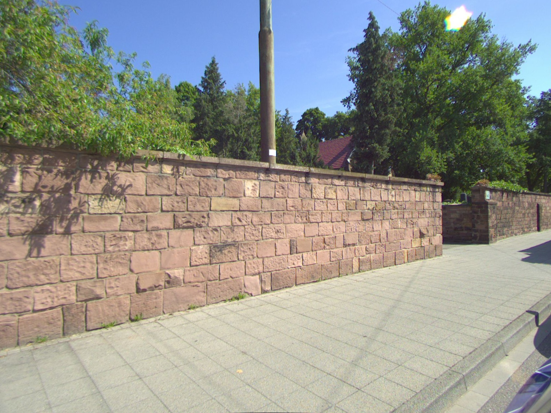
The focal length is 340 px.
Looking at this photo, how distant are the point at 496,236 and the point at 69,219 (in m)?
14.2

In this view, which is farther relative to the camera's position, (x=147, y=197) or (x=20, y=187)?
(x=147, y=197)

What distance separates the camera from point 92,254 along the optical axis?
12.1ft

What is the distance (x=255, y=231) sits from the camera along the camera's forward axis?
203 inches

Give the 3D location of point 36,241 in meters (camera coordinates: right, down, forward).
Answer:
(-2.36, 0.33, 3.35)

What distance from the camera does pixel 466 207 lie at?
13.6 metres

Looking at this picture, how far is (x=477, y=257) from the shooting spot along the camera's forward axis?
916cm

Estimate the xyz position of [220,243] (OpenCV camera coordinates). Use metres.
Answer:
(-0.75, 0.50, 4.72)

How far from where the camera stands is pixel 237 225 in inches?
194

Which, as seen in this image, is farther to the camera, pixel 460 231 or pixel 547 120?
pixel 547 120

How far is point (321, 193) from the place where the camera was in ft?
20.3

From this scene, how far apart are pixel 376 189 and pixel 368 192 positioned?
28 cm

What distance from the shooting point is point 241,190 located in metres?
4.99

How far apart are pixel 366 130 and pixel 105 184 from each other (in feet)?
54.4

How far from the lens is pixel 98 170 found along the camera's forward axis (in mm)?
3676

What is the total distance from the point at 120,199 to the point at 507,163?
99.3 ft

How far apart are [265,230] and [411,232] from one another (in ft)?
14.8

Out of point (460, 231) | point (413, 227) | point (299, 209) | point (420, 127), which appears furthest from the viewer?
point (420, 127)

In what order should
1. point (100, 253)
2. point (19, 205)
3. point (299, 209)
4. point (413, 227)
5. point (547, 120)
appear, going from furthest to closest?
point (547, 120) → point (413, 227) → point (299, 209) → point (100, 253) → point (19, 205)

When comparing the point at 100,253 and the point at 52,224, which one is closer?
the point at 52,224

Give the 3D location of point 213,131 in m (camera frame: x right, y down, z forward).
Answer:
(-4.68, -5.47, 25.78)

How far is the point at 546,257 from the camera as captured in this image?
30.3 feet

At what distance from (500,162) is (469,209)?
17.3m
